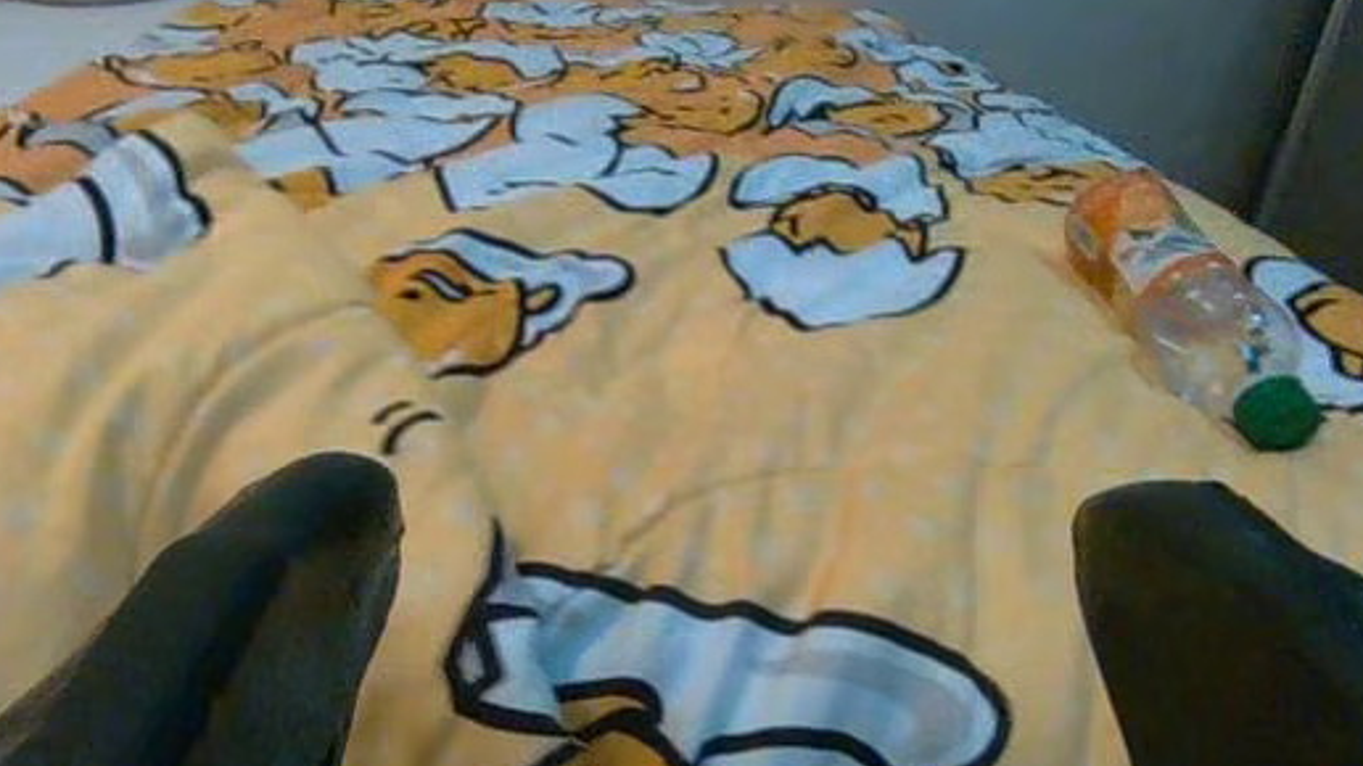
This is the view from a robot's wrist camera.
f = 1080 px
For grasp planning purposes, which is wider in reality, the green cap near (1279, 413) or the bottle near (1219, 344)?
the bottle
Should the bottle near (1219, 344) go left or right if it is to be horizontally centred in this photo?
left
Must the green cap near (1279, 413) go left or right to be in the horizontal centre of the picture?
left
